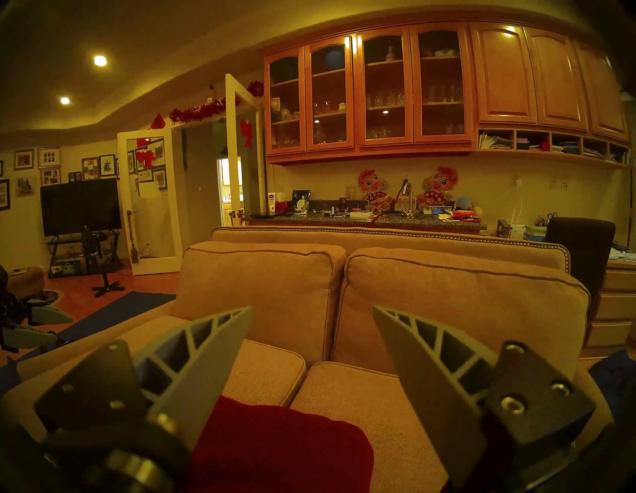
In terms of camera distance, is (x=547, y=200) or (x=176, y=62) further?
(x=176, y=62)

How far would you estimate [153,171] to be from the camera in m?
3.210

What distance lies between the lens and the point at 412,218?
1.725 m

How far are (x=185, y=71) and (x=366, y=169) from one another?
85.01 inches

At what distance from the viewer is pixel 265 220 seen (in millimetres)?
1861

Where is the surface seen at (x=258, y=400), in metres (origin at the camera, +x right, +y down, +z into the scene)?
(-0.109, 0.309, 0.449)

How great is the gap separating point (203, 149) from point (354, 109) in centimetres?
266.6

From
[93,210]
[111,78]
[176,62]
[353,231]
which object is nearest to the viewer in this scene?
[353,231]

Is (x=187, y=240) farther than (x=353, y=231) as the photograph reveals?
Yes

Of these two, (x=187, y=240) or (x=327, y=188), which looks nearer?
(x=327, y=188)

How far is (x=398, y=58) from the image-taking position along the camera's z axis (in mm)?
1626

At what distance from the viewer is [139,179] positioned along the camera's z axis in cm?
324.6

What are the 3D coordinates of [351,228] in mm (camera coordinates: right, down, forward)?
(141, -59, 893)

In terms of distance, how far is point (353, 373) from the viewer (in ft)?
1.716

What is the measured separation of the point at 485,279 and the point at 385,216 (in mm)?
1358

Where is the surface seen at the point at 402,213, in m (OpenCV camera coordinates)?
(0.730, -0.254, 1.963)

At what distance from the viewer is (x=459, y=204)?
177.7 cm

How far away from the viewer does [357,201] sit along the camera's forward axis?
2.226m

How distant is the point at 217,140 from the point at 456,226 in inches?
135.23

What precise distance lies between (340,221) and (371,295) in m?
1.050

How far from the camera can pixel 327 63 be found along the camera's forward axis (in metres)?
1.827

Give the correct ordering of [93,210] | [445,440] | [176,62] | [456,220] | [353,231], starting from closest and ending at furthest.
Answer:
[445,440] → [353,231] → [456,220] → [176,62] → [93,210]

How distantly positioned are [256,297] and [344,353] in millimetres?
295
